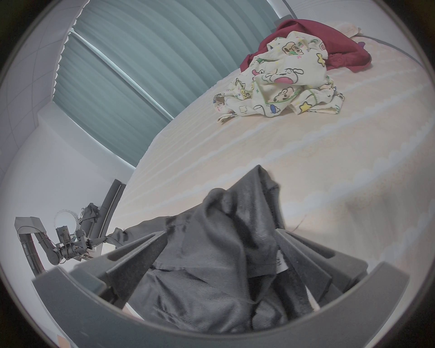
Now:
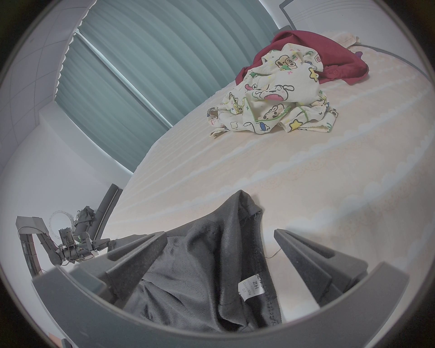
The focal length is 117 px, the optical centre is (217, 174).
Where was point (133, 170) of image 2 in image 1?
[135, 165]
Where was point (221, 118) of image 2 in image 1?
[228, 104]
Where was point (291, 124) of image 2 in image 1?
[301, 106]
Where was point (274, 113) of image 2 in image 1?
[284, 96]
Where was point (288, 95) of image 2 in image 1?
[298, 78]
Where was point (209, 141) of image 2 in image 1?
[217, 127]
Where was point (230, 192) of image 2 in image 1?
[244, 171]
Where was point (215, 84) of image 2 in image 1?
[216, 75]
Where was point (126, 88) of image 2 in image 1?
[125, 82]
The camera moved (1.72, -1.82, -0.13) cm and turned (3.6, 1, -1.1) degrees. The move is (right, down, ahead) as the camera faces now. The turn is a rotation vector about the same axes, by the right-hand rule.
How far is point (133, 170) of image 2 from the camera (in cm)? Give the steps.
In image 1: (135, 165)
Lens distortion: too large to triangulate
Estimated depth ≈ 223.7 cm
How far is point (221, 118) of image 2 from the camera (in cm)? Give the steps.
In image 1: (228, 104)
Lens distortion: too large to triangulate
Estimated depth ≈ 27.9 cm
